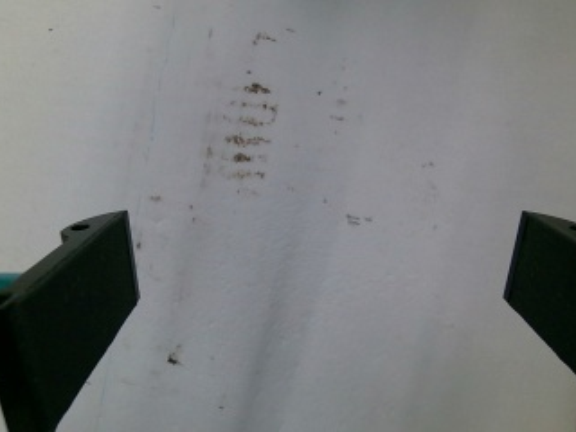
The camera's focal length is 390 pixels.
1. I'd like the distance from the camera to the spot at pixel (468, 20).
0.250 m
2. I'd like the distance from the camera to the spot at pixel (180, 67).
0.252 m
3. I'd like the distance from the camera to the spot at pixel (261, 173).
0.249 m
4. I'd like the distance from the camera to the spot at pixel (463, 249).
0.247 m
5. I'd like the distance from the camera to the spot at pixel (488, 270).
0.246 m
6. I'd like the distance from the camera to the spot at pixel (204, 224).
0.249 m
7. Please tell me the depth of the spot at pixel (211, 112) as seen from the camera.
0.251 m
